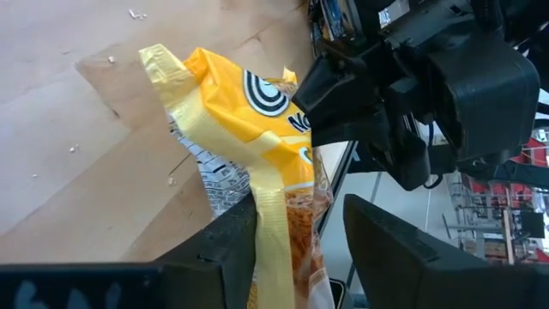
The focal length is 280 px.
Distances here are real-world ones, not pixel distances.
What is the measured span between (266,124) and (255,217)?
0.127 ft

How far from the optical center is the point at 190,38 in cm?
20.0

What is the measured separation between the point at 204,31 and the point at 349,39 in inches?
4.35

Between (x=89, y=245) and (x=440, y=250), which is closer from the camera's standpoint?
(x=440, y=250)

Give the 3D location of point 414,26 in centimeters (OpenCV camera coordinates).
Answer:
(8.0, -7.6, 16.0)

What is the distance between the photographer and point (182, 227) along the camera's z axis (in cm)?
18.1

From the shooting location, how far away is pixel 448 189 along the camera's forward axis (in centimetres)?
493.5

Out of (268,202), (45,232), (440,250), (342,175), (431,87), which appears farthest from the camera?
(342,175)

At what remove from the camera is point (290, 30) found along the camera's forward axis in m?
0.301

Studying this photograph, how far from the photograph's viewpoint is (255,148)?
0.110 meters

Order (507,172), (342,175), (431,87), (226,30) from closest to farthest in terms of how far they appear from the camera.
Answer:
(431,87) < (226,30) < (342,175) < (507,172)

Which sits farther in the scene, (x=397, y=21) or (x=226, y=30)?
(x=226, y=30)

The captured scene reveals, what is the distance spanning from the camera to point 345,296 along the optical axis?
0.231 m

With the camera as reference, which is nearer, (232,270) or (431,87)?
(232,270)

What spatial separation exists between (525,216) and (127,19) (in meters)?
5.693

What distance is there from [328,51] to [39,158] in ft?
0.550

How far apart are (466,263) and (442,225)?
5234 mm

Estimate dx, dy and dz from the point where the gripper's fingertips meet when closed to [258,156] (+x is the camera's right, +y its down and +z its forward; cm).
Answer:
(-1.7, -1.9, 0.2)

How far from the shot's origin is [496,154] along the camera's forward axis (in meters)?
0.150

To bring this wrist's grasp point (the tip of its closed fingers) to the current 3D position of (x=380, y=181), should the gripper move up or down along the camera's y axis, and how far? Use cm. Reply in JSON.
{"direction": "down", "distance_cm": 22.3}

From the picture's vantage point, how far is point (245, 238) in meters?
0.079

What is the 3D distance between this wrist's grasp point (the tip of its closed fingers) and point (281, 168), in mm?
17

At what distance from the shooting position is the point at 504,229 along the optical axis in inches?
168.48

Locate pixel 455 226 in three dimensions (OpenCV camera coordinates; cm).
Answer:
(313.6, 121.0, 482.9)

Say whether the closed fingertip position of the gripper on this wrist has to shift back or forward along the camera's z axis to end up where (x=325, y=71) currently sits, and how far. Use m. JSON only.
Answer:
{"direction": "forward", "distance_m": 0.071}

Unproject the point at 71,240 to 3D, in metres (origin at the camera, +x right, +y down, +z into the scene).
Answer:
(-0.101, 0.041, 0.136)

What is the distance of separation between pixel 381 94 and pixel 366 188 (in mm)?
2466
